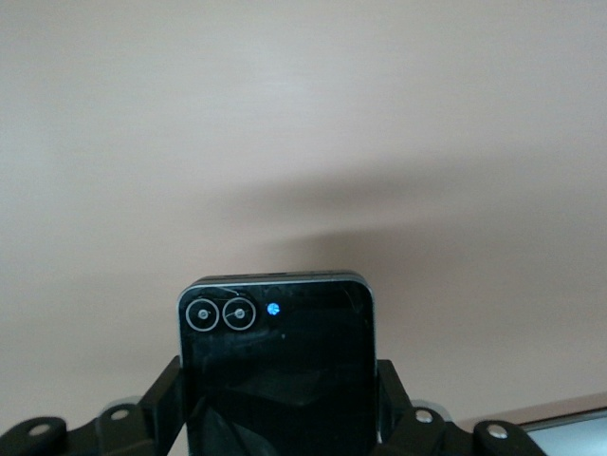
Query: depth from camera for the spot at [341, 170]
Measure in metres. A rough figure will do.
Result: 0.29 metres from the camera.
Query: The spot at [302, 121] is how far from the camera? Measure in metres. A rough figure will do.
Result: Roughly 0.28 metres.
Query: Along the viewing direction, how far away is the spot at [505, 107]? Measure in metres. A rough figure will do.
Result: 0.27 metres from the camera.
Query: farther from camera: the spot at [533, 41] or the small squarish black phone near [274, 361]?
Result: the spot at [533, 41]
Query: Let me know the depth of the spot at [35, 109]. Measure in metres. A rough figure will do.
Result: That's 0.28 metres.
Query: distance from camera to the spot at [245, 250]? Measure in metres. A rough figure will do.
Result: Around 0.30 metres.
